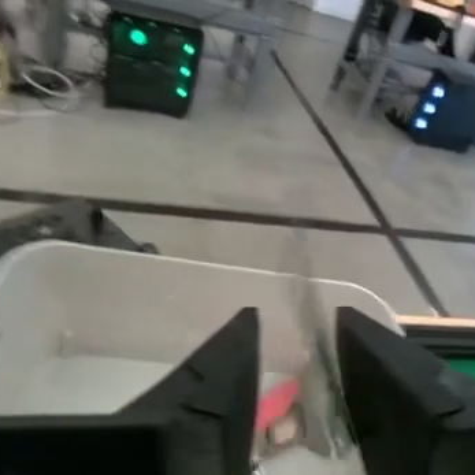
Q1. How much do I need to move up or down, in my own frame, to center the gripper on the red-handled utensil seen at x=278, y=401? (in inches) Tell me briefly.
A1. Target offset 5 inches down.

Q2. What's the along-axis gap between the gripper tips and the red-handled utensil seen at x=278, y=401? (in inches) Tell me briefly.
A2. Approximately 5 inches.

